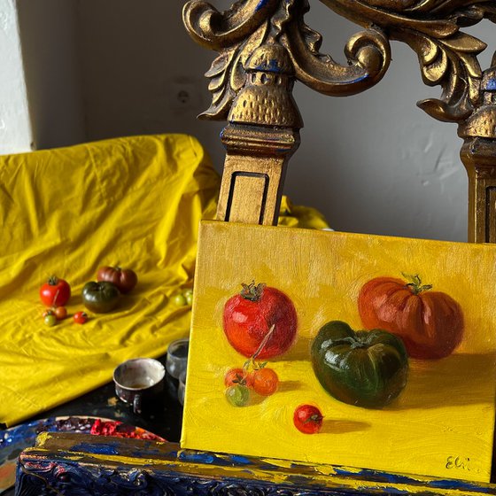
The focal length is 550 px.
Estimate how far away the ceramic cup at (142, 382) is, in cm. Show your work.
Opposite edges: (139, 358), (139, 414)
True size ≈ 14.1 cm
Size in pixels = 414 - 358 = 56 px
Depth = focal length · true size / size in pixels = 550 · 14.1 / 56 = 138.5 cm
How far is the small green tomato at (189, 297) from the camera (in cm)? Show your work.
Opposite edges: (188, 288), (188, 305)
True size ≈ 5.6 cm
Size in pixels = 305 - 288 = 17 px
Depth = focal length · true size / size in pixels = 550 · 5.6 / 17 = 181.2 cm
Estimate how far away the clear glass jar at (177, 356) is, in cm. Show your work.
Opposite edges: (181, 339), (177, 380)
True size ≈ 10.6 cm
Size in pixels = √((181 - 177)² + (380 - 339)²) = 41 px
Depth = focal length · true size / size in pixels = 550 · 10.6 / 41 = 142.2 cm
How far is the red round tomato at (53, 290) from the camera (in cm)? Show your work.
Opposite edges: (55, 276), (55, 307)
True size ≈ 10.1 cm
Size in pixels = 307 - 276 = 31 px
Depth = focal length · true size / size in pixels = 550 · 10.1 / 31 = 179.2 cm
